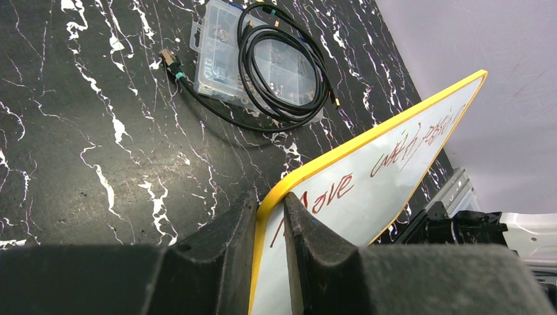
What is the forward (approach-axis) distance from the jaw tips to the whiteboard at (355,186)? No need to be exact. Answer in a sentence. Ignoring sideways offset, the whiteboard at (355,186) is ahead of the fingertips along the gripper's axis by 4 cm.
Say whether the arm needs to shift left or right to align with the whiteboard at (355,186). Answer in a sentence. Relative to my fingers, the whiteboard at (355,186) is on my right.
